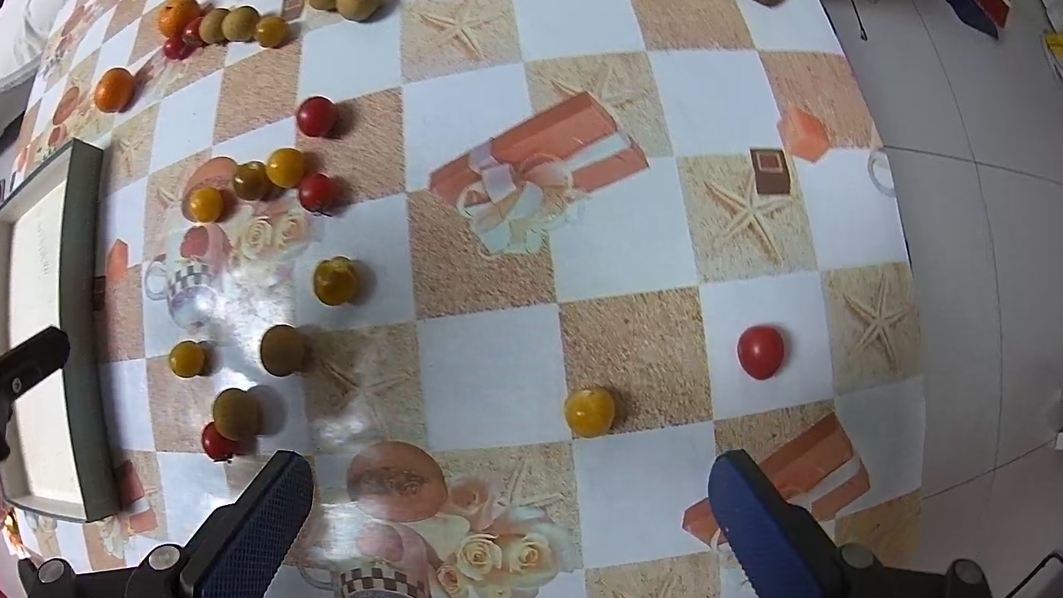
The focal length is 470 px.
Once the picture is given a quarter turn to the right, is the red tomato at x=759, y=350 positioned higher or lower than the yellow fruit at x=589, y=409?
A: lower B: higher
A: lower
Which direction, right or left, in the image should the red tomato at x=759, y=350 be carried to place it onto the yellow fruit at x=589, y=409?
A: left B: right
A: left
